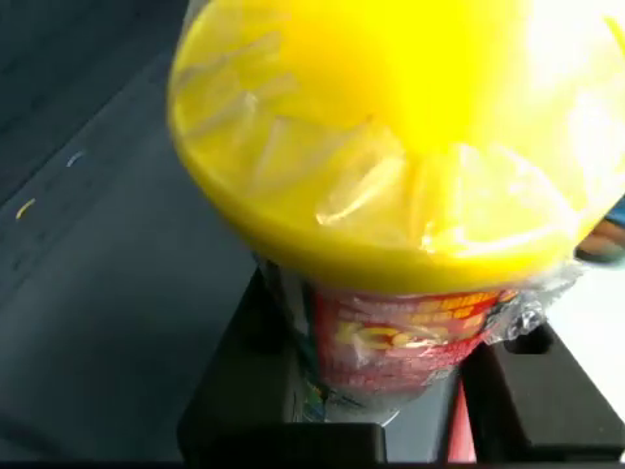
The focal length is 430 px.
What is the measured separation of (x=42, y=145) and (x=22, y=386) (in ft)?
0.497

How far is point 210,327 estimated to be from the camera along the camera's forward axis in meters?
0.285

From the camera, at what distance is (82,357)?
27.5 centimetres

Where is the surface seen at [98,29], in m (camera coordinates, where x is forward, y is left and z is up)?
(0.316, 0.149, 0.144)

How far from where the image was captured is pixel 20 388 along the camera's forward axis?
0.265 metres

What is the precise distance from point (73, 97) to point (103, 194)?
0.076 m

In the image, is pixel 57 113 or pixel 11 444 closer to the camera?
pixel 11 444

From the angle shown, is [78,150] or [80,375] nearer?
[80,375]

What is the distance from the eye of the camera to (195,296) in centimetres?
29.8

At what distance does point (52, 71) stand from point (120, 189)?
9.5 cm

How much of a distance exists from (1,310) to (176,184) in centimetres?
14.3

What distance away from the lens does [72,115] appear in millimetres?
314

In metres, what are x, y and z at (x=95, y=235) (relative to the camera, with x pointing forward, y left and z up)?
(0.328, 0.158, -0.001)

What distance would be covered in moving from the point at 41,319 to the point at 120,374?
69 mm

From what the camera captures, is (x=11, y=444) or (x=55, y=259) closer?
(x=11, y=444)

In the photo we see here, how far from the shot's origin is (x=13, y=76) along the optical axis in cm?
26.8

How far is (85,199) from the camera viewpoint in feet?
1.116

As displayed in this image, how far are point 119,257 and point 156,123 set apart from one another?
14.1cm

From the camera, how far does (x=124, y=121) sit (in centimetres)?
36.1

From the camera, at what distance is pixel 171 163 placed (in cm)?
37.2

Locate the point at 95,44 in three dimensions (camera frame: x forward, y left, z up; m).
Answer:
(0.317, 0.152, 0.133)
